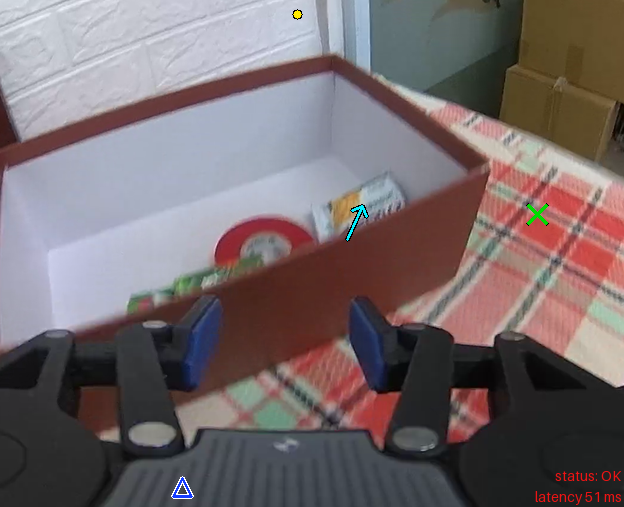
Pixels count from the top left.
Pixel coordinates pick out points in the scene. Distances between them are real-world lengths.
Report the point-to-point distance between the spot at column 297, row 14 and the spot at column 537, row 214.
16.6 inches
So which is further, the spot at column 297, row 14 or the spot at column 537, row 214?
the spot at column 297, row 14
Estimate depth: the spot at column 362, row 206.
11.6 inches
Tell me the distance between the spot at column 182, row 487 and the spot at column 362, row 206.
10.1 inches
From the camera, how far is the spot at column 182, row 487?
2.0 inches
